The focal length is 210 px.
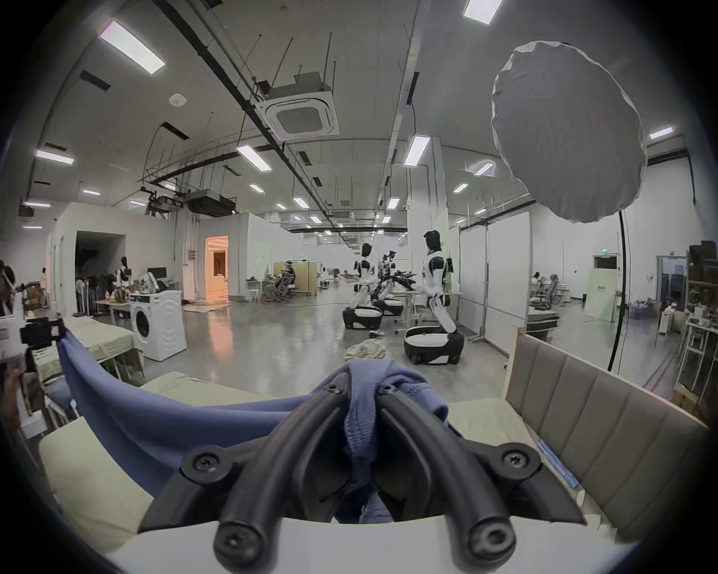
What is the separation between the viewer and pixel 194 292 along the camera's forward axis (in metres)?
6.36

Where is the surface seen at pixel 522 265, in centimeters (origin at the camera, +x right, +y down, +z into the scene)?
(189.7, -25.6, 198.9)

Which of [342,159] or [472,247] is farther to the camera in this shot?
[342,159]

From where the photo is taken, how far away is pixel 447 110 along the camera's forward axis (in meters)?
3.86

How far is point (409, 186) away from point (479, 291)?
158.93 inches

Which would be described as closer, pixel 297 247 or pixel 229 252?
pixel 229 252

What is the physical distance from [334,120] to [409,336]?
3177 millimetres

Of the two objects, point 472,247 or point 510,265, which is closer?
point 510,265

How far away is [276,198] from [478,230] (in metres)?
8.04

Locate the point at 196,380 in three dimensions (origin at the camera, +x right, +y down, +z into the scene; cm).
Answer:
(-95.1, 54.7, 93.1)

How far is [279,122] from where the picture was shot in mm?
2348

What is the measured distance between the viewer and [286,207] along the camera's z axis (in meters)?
8.30

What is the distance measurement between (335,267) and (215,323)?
5.21m

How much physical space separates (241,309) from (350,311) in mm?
3669

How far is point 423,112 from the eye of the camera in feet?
13.50

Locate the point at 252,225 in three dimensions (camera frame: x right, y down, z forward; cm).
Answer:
(-381.0, -222.1, 680.7)

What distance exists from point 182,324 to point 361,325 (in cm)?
294.5

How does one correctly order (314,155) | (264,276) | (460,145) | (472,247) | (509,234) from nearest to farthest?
(509,234) < (472,247) < (460,145) < (314,155) < (264,276)

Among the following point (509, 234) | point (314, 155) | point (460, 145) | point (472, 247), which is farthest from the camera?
point (314, 155)

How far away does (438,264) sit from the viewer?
2.19 metres

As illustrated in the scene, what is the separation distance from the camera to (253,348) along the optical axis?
2845mm

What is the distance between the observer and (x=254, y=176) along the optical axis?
23.764 ft

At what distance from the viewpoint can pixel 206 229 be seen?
21.227ft
